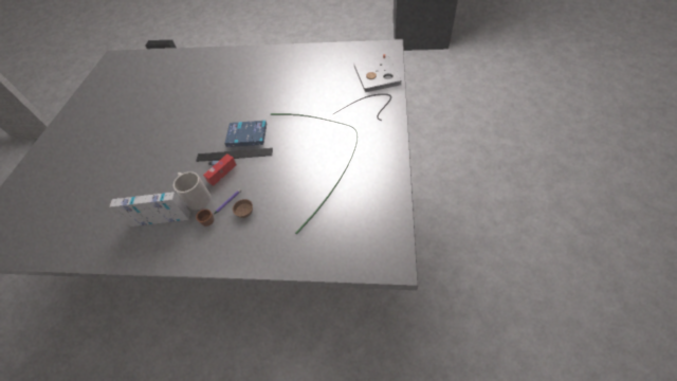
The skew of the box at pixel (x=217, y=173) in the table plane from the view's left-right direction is 53°.
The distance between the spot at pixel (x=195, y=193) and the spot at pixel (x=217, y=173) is 104 mm.
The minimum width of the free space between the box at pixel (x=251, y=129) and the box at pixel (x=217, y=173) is 61 mm.
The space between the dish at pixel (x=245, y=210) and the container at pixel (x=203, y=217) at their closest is 53 mm.
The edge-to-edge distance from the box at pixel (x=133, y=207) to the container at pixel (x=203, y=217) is 33 mm.
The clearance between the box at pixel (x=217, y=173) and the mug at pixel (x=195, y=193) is 21 mm.
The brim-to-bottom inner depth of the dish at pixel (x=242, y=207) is 13 mm.
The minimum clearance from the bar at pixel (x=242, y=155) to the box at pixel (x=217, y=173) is 10 mm.
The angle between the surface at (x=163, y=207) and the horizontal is 90°.
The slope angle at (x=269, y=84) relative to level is 0°.
